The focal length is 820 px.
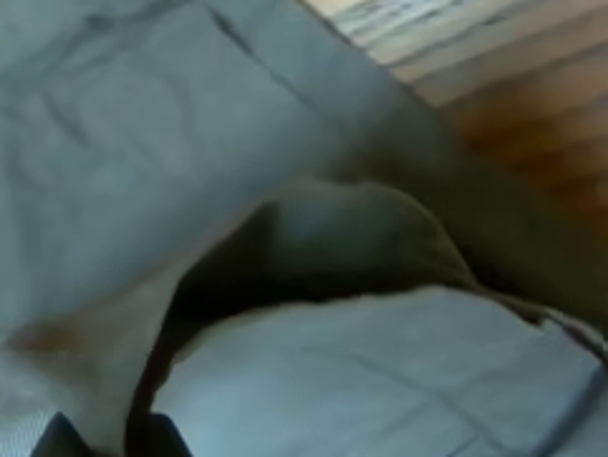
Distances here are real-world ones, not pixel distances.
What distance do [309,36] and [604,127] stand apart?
0.077 metres

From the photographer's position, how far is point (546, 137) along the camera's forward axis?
0.226 m

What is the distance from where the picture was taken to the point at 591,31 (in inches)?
8.51

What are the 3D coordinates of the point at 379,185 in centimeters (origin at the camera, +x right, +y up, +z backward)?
(1.9, 1.2, -23.3)

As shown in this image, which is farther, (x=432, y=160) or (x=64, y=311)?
(x=64, y=311)

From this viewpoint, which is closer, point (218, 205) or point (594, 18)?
point (594, 18)

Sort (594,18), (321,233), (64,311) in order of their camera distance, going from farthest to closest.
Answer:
(64,311), (321,233), (594,18)

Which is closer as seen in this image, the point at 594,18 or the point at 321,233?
the point at 594,18

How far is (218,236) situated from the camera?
9.59 inches

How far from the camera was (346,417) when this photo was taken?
9.95 inches

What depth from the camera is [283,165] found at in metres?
0.239

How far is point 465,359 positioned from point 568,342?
26 mm

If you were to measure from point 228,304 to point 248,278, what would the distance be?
0.037 feet

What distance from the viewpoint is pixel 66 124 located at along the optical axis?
0.251 meters

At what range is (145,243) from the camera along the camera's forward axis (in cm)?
25.6

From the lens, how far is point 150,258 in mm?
257

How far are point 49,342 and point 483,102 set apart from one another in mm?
157

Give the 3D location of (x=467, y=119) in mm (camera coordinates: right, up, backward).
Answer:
(41, 29, -229)

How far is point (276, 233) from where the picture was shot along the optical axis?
239 millimetres

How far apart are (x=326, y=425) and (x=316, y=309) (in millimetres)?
37

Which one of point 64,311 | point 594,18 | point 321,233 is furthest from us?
point 64,311

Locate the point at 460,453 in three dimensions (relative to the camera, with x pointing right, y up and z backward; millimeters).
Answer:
(41, -61, -246)
